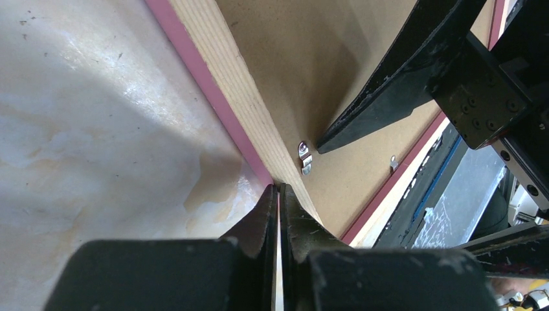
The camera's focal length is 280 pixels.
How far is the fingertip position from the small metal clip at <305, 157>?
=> 3.4 cm
